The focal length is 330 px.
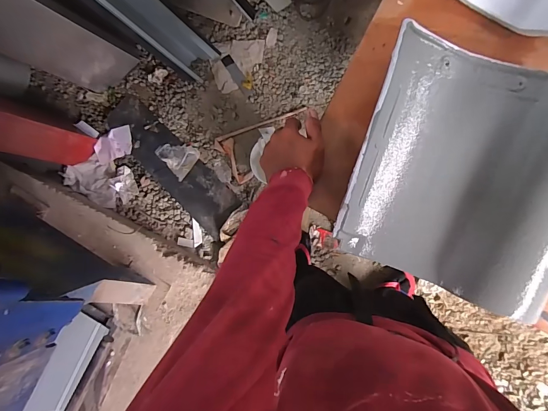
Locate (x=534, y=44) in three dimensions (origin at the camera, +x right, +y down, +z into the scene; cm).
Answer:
(36.0, -22.3, 45.8)

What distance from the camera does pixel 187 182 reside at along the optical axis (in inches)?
55.64

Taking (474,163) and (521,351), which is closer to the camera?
(474,163)

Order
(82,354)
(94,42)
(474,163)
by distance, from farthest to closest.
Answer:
(94,42), (82,354), (474,163)

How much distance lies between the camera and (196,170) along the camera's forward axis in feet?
4.627

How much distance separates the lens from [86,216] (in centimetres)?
133.9

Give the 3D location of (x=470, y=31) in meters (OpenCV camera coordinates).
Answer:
(0.284, -0.253, 0.480)

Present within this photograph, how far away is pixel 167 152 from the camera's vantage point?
1.424 meters

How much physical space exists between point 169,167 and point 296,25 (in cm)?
77.8

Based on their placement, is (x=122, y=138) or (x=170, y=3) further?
(x=122, y=138)

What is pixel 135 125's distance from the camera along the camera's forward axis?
144.7cm

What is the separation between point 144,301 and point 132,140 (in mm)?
689

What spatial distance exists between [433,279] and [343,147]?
0.789ft

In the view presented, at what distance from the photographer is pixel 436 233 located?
496 mm

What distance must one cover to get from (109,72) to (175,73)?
1.342 feet

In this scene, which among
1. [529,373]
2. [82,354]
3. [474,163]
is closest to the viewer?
[474,163]

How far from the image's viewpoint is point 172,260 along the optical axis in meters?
1.369

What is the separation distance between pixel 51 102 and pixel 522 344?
2.202 meters

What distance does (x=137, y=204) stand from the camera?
146.8 cm

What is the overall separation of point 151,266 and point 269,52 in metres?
0.990

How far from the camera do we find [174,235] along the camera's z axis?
143.4 centimetres

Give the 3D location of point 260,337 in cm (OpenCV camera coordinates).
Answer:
(-1.1, 10.6, 26.6)
